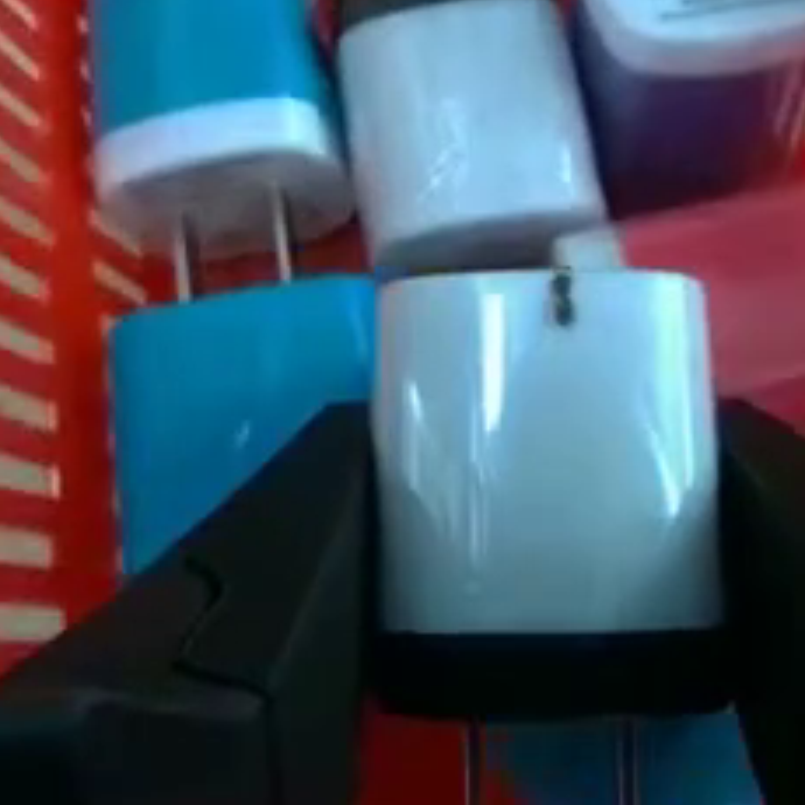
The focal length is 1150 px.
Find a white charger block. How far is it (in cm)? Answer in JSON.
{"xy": [463, 99], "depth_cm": 13.0}
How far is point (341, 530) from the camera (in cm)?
8.1
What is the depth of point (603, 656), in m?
0.089
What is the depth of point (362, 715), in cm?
9.3
